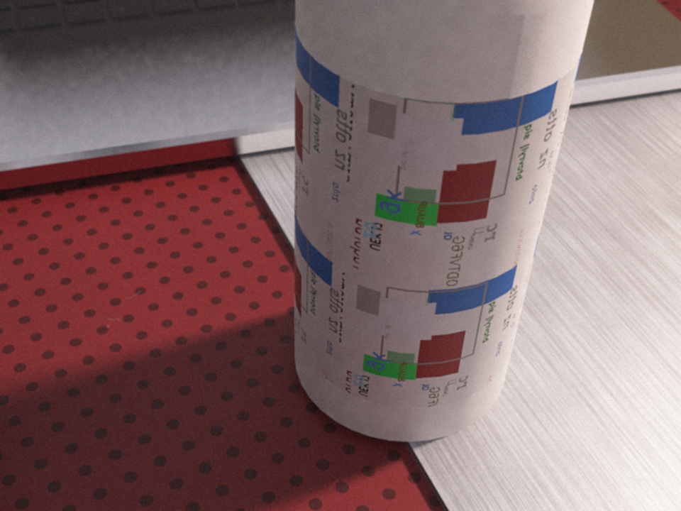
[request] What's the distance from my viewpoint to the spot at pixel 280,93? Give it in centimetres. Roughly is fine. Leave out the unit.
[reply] 36
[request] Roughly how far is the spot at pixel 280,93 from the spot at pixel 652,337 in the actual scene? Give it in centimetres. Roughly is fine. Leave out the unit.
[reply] 17
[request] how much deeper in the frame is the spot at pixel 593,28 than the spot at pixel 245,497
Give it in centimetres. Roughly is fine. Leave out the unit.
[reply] 17
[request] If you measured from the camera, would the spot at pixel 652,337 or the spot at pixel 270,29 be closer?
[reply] spot at pixel 652,337
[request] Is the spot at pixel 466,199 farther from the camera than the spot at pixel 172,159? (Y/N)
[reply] N.
